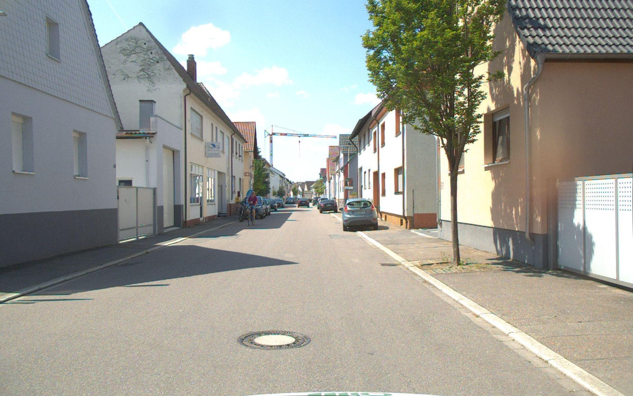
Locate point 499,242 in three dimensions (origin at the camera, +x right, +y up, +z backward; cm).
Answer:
(444, -113, -1328)

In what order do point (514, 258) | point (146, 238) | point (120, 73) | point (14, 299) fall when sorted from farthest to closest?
point (120, 73), point (146, 238), point (514, 258), point (14, 299)

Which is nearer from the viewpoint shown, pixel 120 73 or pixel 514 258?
pixel 514 258

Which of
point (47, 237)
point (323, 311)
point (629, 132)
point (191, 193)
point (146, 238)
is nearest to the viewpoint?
point (323, 311)

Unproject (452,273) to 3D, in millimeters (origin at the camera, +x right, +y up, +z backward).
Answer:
(2606, -1502, -10622)

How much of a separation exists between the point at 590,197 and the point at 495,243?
4368mm

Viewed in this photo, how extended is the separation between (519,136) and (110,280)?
910 cm

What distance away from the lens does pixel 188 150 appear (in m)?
28.5

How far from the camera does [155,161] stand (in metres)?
22.5

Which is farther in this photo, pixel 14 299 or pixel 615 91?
pixel 615 91

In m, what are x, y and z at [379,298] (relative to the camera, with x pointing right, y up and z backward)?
(0.91, -1.53, -8.28)

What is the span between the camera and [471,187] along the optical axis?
1532cm

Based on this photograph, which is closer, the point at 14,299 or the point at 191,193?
the point at 14,299

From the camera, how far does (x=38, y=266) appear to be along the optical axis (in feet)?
38.9

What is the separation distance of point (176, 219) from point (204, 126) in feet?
28.3

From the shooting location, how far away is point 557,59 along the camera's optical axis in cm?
1083

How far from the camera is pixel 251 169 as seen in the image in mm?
64431

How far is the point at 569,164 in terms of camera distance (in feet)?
35.7

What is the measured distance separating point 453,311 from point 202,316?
3398 mm

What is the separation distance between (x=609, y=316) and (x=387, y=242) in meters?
11.6

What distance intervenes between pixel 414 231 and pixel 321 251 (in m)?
8.67

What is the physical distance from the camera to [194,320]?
21.6 ft

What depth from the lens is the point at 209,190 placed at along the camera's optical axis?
35.2 m
